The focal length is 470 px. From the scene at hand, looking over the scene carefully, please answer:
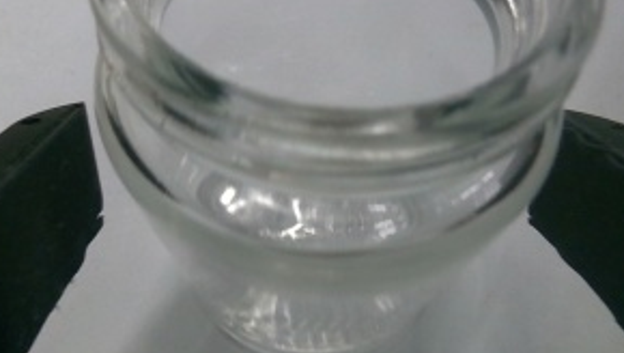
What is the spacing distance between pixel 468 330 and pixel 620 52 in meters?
0.137

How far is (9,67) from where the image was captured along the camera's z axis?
174mm

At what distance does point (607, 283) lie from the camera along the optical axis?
0.077m

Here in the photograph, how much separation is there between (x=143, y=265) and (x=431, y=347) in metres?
0.087

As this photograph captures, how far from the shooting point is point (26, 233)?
6.5cm

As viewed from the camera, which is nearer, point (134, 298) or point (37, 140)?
point (37, 140)

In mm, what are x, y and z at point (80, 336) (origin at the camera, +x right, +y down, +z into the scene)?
(-65, 45, 127)

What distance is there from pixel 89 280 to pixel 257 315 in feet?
0.169

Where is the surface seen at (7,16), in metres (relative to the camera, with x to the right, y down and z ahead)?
(-0.128, -0.068, 0.188)

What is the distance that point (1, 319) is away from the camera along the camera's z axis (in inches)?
2.36

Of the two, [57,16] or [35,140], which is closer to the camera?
[35,140]

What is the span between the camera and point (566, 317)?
0.138 meters

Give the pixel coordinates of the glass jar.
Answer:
(336,128)

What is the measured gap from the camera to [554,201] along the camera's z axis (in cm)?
8.4

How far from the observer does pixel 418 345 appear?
0.131m

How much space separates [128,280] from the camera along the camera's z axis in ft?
0.446

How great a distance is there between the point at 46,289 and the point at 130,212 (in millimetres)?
81

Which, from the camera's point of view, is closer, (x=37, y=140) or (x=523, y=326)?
(x=37, y=140)
